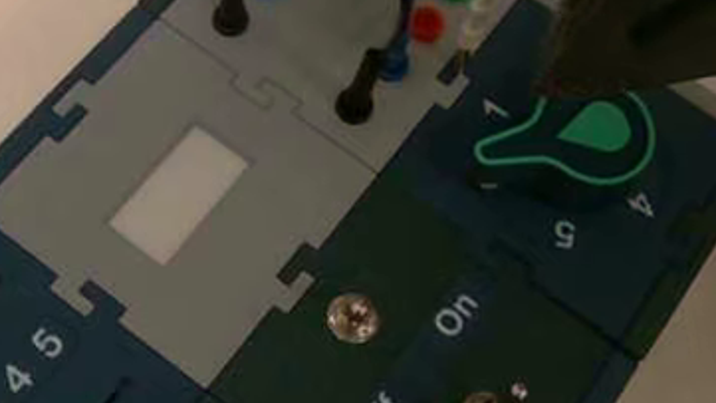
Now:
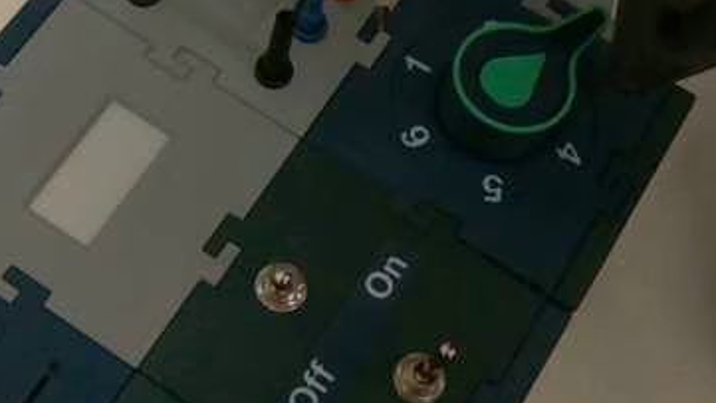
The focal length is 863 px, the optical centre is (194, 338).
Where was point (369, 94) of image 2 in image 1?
[447, 135]
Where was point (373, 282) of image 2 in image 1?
[443, 319]
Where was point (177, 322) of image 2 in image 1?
[249, 346]
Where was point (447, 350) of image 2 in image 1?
[517, 391]
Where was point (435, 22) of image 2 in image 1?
[514, 69]
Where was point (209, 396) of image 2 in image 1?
out of view
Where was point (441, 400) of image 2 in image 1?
out of view
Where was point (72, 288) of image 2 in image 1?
[146, 306]
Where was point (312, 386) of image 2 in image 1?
out of view
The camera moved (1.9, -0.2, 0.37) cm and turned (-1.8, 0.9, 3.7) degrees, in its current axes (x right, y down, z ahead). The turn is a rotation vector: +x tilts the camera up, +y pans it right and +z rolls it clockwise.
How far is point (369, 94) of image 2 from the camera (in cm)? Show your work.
In image 1: (447, 135)
Lens distortion: small
Corrected for the turn = (447, 135) rotated by (1.8, -0.9, -3.7) degrees = (420, 92)
Disparity in x = 420 - 369 = 51 px
Pixels from centre = 420 - 194 = 226 px
Depth = (focal length · move right - pixels from centre · move ahead) / disparity = (863 · 1.9 - 226 · 0.37) / 51 = (1639.7 - 83.62) / 51 = 1556.08 / 51 = 30.5 cm
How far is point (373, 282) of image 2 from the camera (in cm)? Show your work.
In image 1: (443, 319)
Lens distortion: small
Corrected for the turn = (443, 319) rotated by (1.8, -0.9, -3.7) degrees = (426, 276)
Disparity in x = 426 - 373 = 53 px
Pixels from centre = 426 - 194 = 232 px
Depth = (focal length · move right - pixels from centre · move ahead) / disparity = (863 · 1.9 - 232 · 0.37) / 53 = (1639.7 - 85.84) / 53 = 1553.86 / 53 = 29.3 cm
